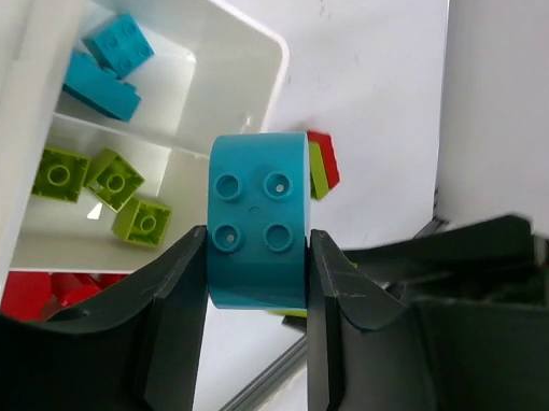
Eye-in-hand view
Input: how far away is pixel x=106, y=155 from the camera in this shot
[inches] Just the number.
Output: 11
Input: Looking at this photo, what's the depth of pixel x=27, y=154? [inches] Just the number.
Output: 7
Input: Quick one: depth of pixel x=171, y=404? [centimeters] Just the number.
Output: 9
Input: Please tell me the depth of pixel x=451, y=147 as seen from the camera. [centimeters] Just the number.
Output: 78
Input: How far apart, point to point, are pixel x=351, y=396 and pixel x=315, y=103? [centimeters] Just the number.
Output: 43
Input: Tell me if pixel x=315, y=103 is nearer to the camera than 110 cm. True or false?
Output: true
